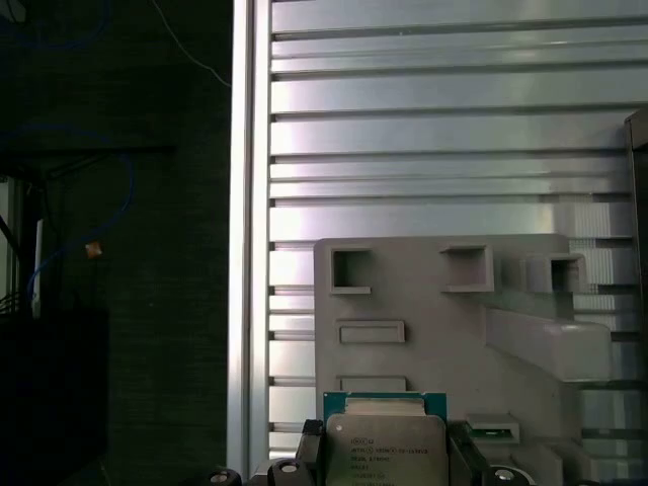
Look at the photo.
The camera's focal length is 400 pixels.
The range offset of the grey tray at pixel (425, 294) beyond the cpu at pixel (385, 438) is 8.4 inches.
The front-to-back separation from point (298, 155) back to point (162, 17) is 35.7 inches.
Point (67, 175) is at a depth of 49.1 inches.
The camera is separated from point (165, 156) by 48.5 inches.
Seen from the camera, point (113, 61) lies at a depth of 50.2 inches.
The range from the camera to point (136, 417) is 46.1 inches.
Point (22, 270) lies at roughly 44.6 inches from the camera.
